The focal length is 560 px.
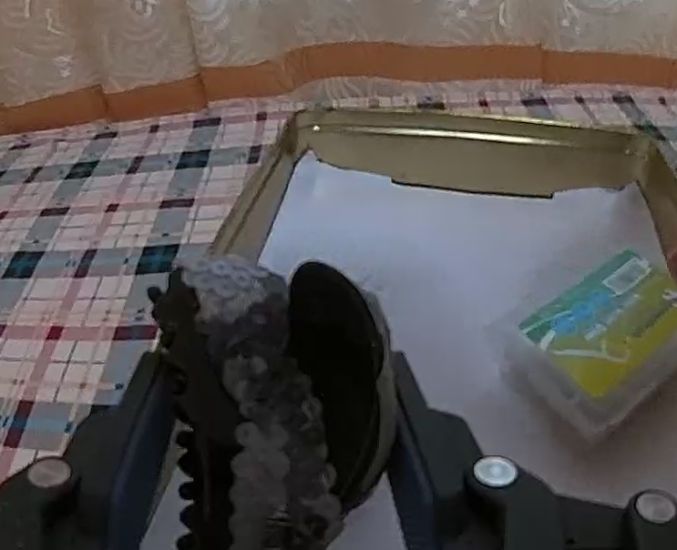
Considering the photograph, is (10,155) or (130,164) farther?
(10,155)

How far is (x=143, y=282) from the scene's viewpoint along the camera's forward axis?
267mm

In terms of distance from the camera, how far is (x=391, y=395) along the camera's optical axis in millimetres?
96

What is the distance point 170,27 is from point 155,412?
362 mm

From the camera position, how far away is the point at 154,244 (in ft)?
0.959

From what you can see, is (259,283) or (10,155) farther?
(10,155)

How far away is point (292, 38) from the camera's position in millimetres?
412

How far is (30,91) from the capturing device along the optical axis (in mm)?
402

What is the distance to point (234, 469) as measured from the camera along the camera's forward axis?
0.308 ft

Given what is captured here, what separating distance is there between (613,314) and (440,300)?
7.6 cm

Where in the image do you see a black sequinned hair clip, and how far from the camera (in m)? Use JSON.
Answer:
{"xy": [261, 423], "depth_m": 0.100}

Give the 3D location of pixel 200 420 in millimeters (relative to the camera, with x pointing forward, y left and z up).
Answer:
(99, 25, -27)

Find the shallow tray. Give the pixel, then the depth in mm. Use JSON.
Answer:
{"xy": [471, 150], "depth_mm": 291}

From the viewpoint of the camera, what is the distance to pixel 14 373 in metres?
0.219

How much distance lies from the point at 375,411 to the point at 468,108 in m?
0.354

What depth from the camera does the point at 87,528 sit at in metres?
0.067

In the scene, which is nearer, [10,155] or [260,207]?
[260,207]

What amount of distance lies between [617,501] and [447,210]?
171mm

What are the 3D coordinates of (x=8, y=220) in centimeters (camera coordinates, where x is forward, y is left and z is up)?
(31.7, 21.4, 3.2)
